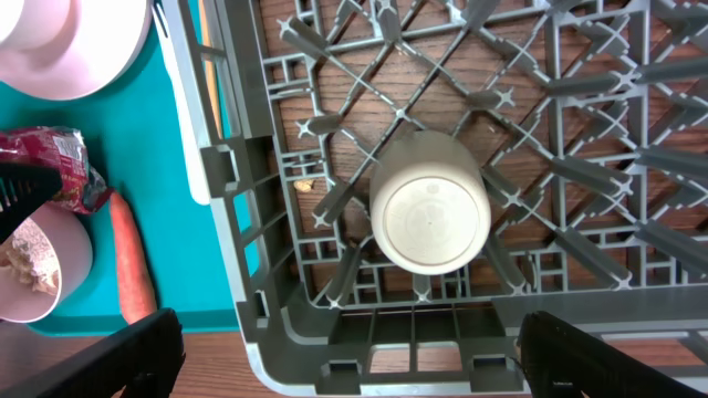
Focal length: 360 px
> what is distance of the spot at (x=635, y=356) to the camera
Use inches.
11.1 inches
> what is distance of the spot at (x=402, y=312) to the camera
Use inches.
11.5 inches
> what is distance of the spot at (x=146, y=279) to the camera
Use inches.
13.2 inches
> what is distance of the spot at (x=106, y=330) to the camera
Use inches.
14.0 inches
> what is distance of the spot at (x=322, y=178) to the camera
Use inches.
11.4 inches
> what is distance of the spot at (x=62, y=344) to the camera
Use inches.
15.5 inches
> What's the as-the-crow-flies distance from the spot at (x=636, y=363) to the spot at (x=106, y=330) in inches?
16.8 inches
